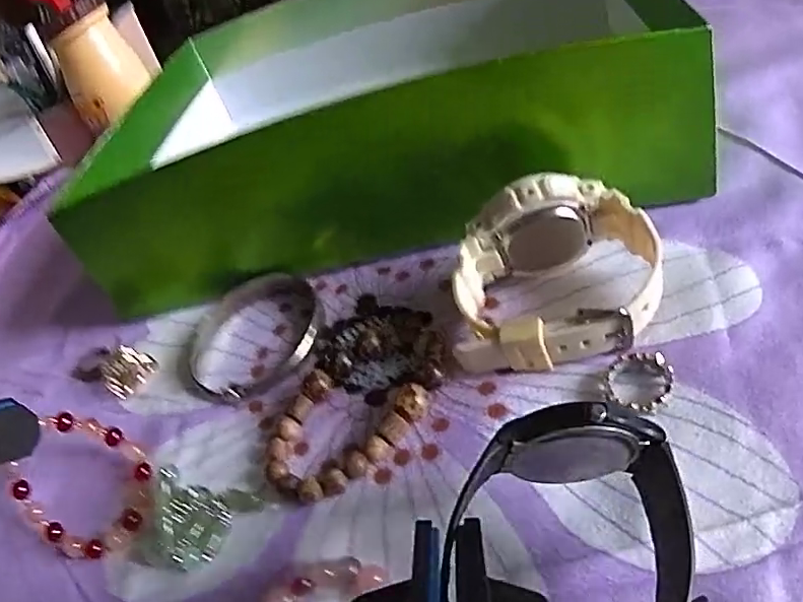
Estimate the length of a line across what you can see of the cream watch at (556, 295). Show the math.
True span ≈ 6.1 cm
Opposite edges: (555, 173), (558, 363)
Apparent span = √((558 − 555)² + (363 − 173)²) = 190 px
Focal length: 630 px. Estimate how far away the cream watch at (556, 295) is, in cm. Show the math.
Distance from the camera = focal length × true span ÷ apparent span = 630 × 6.1 ÷ 190 = 20.2 cm
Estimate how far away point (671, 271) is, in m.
0.209
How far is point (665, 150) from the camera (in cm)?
20.9
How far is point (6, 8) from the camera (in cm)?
176.5
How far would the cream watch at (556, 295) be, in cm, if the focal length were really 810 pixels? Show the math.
Distance from the camera = focal length × true span ÷ apparent span = 810 × 6.1 ÷ 190 = 26.0 cm
